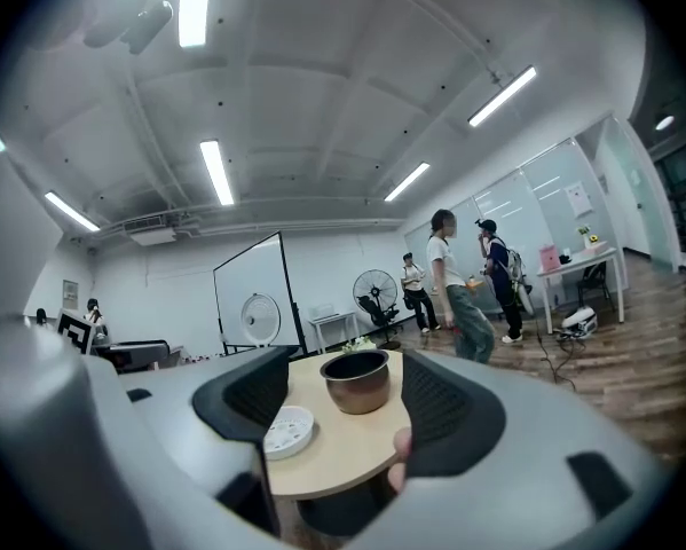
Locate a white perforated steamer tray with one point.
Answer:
(286, 430)

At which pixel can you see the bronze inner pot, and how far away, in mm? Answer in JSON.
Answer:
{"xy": [356, 382], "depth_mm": 440}

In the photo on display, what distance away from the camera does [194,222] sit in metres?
2.600

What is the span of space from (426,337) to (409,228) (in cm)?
296.6

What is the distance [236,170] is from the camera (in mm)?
2603

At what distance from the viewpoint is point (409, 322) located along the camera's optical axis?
4.169m

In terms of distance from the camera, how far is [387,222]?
440.9cm

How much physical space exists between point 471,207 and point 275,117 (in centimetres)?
386.0

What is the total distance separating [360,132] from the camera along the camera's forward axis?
99.18 inches

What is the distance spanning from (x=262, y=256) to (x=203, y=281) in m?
2.685

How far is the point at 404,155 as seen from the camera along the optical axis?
9.383 feet

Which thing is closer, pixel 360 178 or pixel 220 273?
pixel 220 273

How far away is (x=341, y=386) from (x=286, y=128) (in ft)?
10.721

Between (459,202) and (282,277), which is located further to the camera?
(459,202)

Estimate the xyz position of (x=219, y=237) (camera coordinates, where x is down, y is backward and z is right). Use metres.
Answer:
(-0.783, -3.227, -2.687)

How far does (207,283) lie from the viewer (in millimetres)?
2965

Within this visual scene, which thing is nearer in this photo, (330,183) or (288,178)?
(288,178)

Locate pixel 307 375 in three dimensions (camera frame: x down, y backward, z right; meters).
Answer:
(0.532, -0.839, -0.188)

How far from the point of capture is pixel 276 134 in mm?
2200
